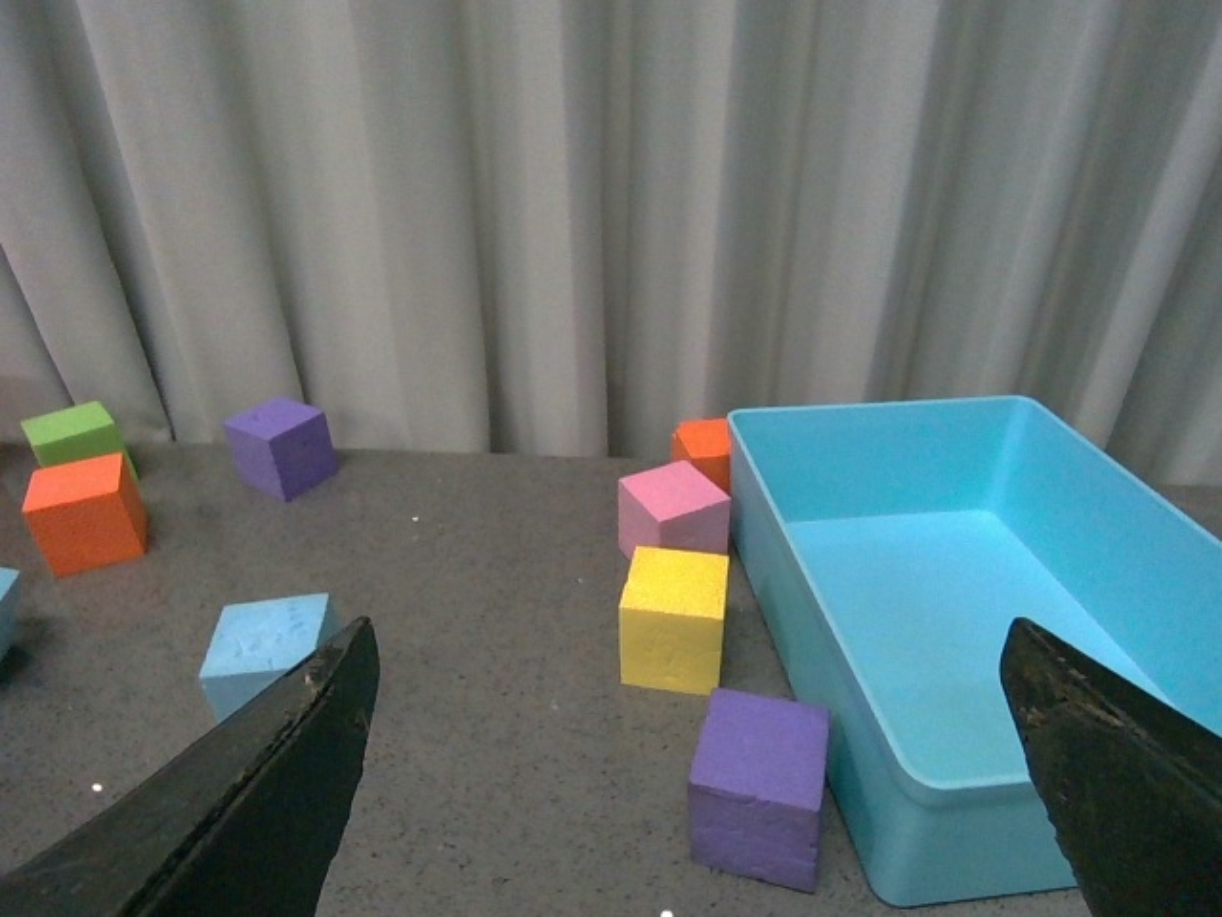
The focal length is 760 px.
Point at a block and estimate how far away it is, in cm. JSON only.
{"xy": [760, 749], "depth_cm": 34.5}
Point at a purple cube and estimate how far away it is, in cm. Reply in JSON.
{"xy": [281, 447], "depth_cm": 62.1}
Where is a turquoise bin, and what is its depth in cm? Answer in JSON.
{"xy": [902, 526], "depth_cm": 60.2}
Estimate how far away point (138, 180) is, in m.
0.57
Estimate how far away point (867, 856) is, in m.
0.35
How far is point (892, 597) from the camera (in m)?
0.53
